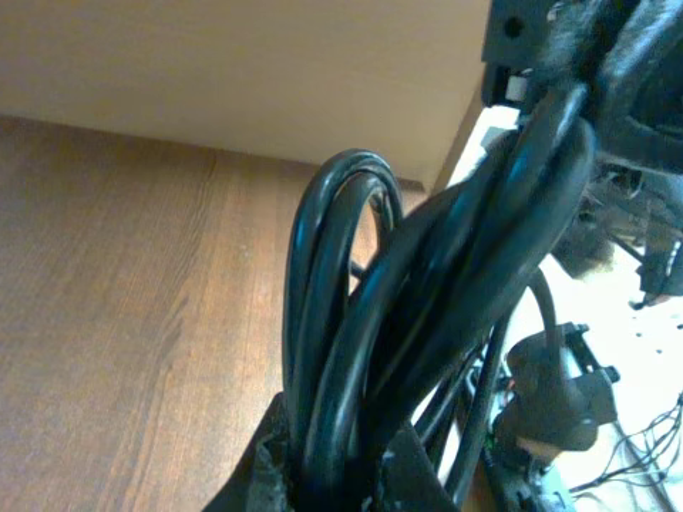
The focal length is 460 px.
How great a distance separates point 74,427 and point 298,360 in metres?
0.423

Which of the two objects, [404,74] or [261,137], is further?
[261,137]

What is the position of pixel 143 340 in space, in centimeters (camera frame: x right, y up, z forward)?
(-21.1, -9.0, 49.2)

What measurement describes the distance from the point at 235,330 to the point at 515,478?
327mm

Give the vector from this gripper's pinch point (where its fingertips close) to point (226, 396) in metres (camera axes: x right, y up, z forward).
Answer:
(-0.115, -0.107, 0.369)

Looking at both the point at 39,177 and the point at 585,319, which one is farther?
the point at 39,177

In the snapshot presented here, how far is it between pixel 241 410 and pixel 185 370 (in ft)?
0.239

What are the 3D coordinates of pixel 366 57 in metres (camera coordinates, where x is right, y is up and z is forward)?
(0.040, 0.319, 0.742)

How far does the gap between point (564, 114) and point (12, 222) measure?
675 millimetres

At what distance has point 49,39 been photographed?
701 millimetres

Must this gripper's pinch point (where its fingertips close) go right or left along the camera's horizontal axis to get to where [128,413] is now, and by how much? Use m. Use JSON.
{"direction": "left", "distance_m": 0.197}

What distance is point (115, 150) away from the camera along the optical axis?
756mm

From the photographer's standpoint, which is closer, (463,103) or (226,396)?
(226,396)

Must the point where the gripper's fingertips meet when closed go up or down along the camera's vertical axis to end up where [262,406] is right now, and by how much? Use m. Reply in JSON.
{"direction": "down", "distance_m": 0.117}

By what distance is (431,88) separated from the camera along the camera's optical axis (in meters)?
0.781

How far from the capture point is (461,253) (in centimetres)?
7.3

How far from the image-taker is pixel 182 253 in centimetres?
60.4

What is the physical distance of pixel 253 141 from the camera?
82.4 cm

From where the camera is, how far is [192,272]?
58.3 cm

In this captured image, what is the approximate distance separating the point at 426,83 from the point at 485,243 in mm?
770

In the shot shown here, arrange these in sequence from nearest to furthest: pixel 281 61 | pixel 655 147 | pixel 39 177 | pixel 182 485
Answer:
pixel 655 147 → pixel 182 485 → pixel 39 177 → pixel 281 61

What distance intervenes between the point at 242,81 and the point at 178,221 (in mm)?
267

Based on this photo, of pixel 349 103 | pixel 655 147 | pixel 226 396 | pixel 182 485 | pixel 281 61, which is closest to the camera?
pixel 655 147

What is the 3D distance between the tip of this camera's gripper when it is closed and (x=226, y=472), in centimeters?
36.4

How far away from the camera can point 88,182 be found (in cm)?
67.5

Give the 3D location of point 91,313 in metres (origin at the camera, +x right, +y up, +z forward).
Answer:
(-0.272, -0.063, 0.503)

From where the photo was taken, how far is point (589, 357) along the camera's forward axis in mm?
372
